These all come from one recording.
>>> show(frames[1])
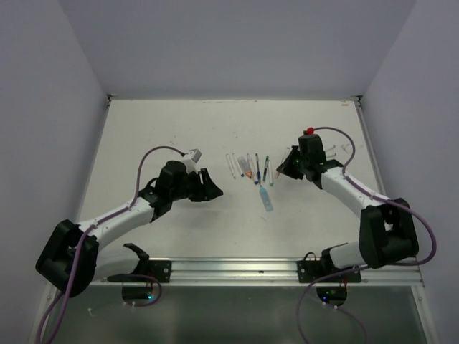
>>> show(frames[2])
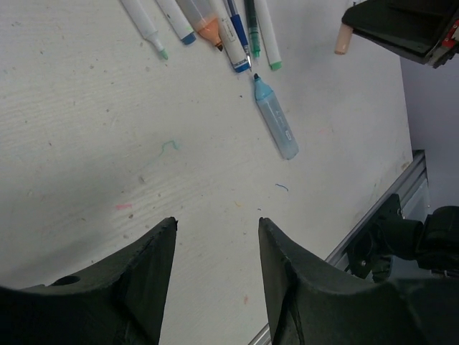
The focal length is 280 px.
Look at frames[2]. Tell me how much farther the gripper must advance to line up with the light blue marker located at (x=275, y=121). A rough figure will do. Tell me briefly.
16 cm from the fingertips.
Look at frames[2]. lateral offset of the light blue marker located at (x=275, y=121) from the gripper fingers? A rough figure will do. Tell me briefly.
Best guess: 5 cm right.
